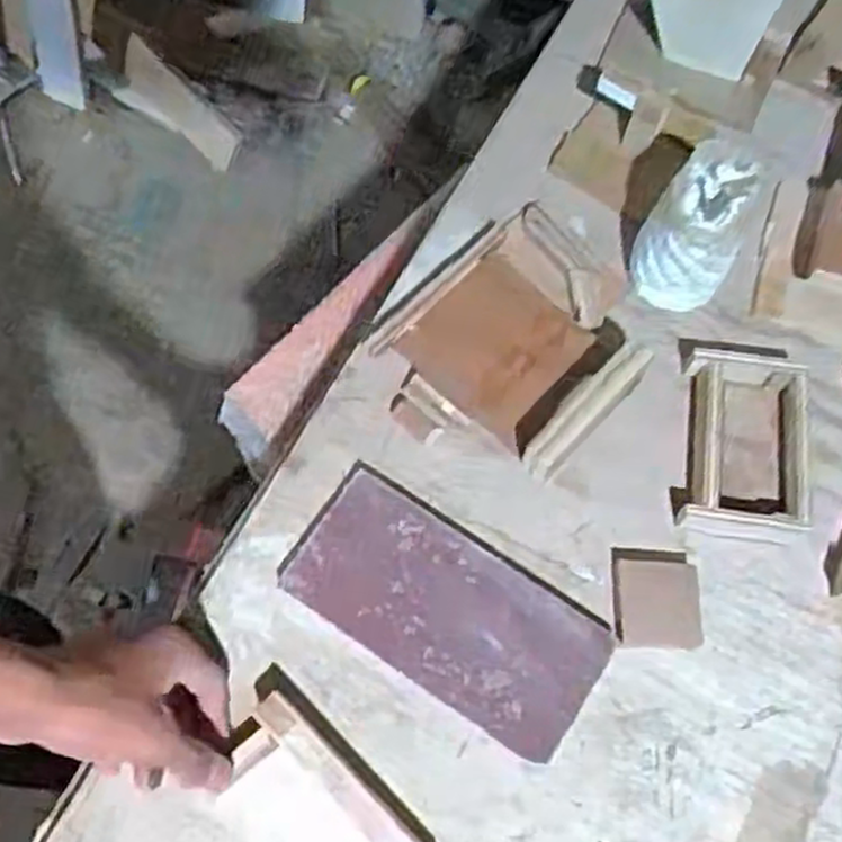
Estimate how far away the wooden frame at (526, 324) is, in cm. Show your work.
Opposite edges: (592, 250), (417, 437)
Real span ≈ 17.0 cm
Span in the image = √((592 − 417)² + (437 − 250)²) = 256 px
Focal length ≈ 890 px
Depth = focal length × real span / span in the image = 890 × 17.0 / 256 = 59.1 cm
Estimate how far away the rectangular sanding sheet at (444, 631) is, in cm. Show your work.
Opposite edges: (312, 522), (583, 703)
Real span ≈ 19.8 cm
Span in the image = √((583 − 312)² + (703 − 522)²) = 326 px
Depth = focal length × real span / span in the image = 890 × 19.8 / 326 = 54.1 cm
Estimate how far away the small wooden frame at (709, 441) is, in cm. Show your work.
Opposite edges: (740, 345), (740, 538)
Real span ≈ 12.5 cm
Span in the image = 538 − 345 = 193 px
Depth = focal length × real span / span in the image = 890 × 12.5 / 193 = 57.6 cm
